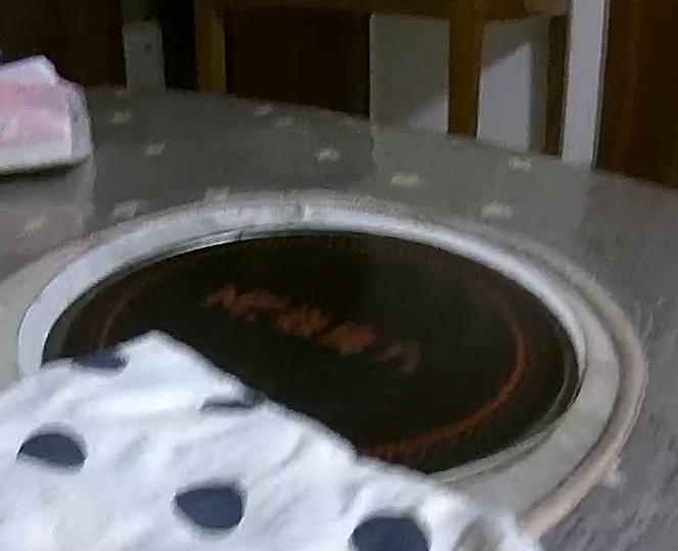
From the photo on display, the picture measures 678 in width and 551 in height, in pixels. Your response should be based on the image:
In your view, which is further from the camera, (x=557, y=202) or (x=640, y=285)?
(x=557, y=202)

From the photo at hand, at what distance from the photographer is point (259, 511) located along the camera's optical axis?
0.191 m

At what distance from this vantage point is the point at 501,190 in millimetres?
510

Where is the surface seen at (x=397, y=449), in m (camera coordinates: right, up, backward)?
(0.021, -0.060, -0.261)

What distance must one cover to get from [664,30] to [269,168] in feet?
6.632

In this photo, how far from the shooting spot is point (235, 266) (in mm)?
397

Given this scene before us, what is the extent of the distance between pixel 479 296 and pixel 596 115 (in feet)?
6.495

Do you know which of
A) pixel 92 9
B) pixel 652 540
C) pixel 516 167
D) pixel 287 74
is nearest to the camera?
pixel 652 540

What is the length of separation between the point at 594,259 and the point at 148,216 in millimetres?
262

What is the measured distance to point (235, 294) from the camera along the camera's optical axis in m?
0.367

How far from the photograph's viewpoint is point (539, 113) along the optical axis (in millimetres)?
2257

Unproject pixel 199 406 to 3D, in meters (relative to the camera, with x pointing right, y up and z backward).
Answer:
(-0.044, -0.041, -0.237)

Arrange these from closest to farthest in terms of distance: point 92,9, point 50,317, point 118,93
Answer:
point 50,317
point 118,93
point 92,9

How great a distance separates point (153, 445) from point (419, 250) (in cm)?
23.7

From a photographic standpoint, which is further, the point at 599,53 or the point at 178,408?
the point at 599,53

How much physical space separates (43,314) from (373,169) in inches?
10.81

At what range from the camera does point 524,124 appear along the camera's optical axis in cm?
230.1

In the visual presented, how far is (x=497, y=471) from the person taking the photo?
0.250 metres

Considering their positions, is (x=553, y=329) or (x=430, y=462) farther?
(x=553, y=329)

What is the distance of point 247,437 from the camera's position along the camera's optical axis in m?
0.221

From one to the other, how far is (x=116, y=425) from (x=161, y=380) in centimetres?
2.9

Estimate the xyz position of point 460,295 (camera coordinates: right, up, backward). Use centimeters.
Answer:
(6.0, -0.9, -37.2)

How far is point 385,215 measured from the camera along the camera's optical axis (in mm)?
466
